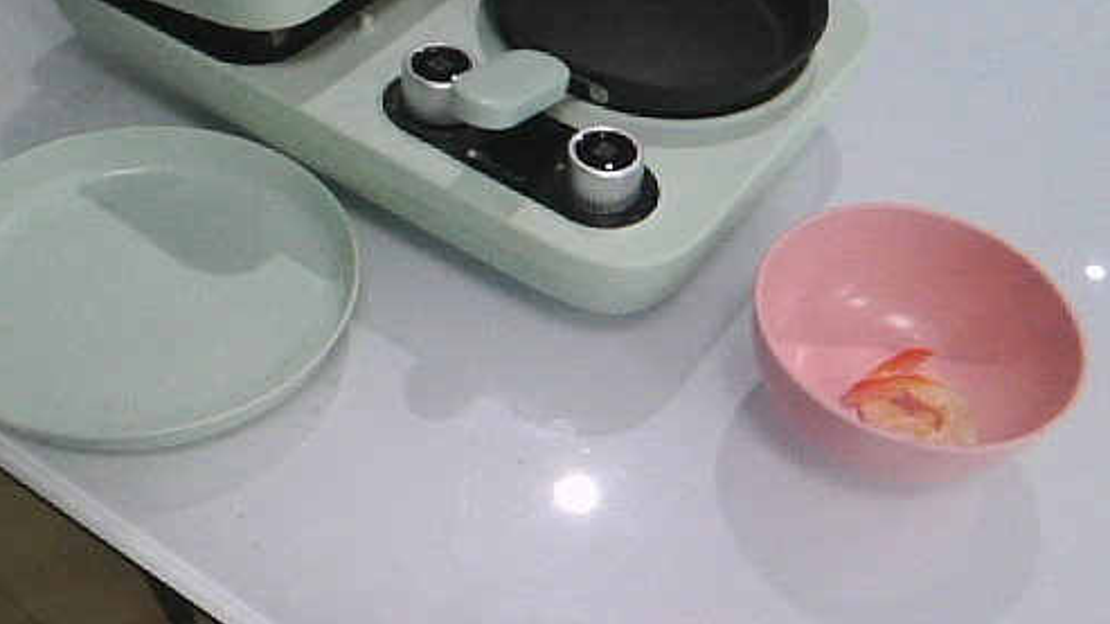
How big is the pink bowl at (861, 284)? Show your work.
Real span ≈ 13.5 cm
Opposite edges: (757, 343), (1081, 343)
Span in pixels = 1081 - 757 = 324 px
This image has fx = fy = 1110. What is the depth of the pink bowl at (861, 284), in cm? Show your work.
Distance from the camera = focal length * real span / span in pixels = 1110 * 13.5 / 324 = 46.2 cm
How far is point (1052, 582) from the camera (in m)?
0.451
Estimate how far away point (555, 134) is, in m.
0.486
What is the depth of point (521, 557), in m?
0.436
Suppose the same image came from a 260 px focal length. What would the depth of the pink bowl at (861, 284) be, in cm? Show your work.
Distance from the camera = focal length * real span / span in pixels = 260 * 13.5 / 324 = 10.8 cm
